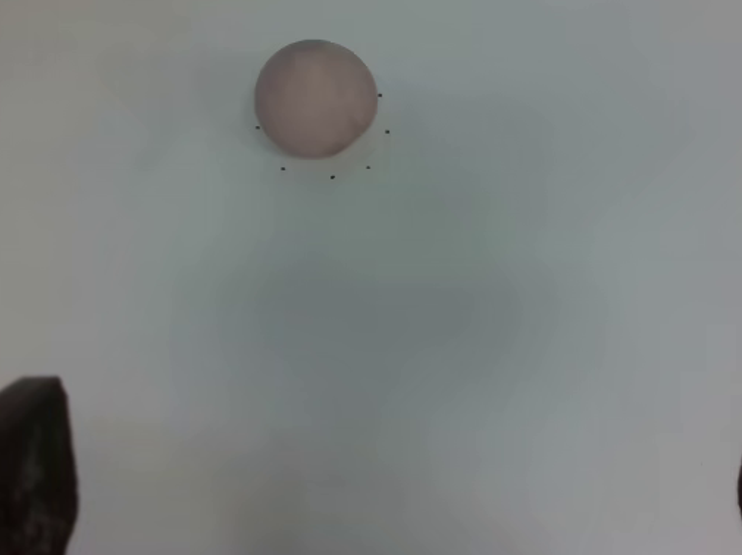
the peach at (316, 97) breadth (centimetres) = 6.6
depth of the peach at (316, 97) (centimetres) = 47.3
